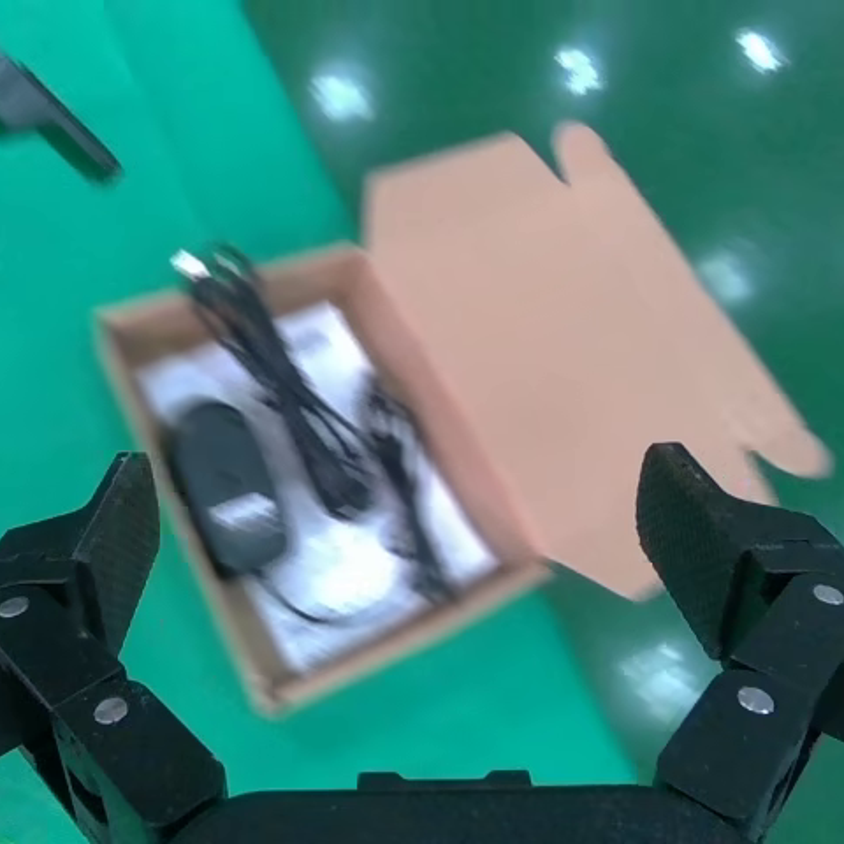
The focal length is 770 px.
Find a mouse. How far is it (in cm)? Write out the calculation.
Pixel: (215, 456)
Endpoints: (195, 407), (260, 570)
Apparent span = √((260 − 195)² + (570 − 407)²) = 175 px
True span ≈ 10.8 cm
Depth = focal length × true span / apparent span = 770 × 10.8 / 175 = 47.5 cm
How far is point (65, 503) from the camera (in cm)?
44.6
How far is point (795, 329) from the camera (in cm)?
57.5
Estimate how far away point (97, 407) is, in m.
0.48
